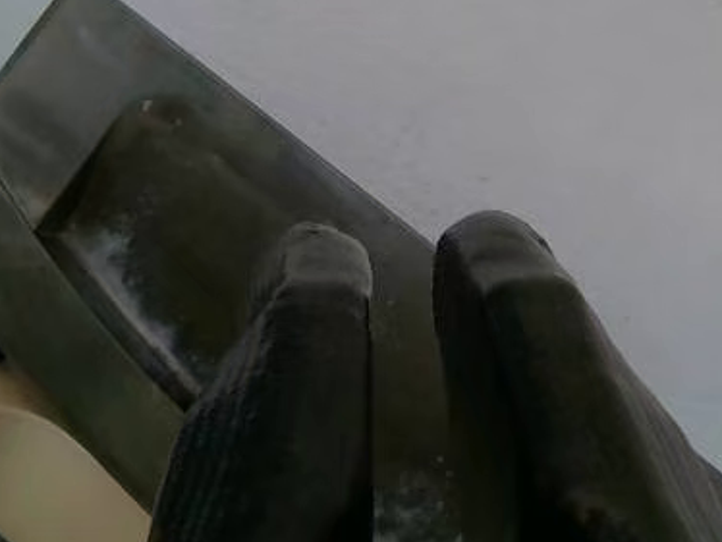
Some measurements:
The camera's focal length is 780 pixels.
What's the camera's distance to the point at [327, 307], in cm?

Looks like 7.4 centimetres.

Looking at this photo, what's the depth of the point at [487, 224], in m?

Depth: 0.093 metres.

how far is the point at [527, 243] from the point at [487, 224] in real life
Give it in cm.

I get 0.7 centimetres.

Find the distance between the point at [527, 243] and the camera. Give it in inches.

About 3.5 inches.

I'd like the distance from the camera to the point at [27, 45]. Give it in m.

Somewhere near 0.311 metres.

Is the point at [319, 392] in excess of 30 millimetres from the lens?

Yes.

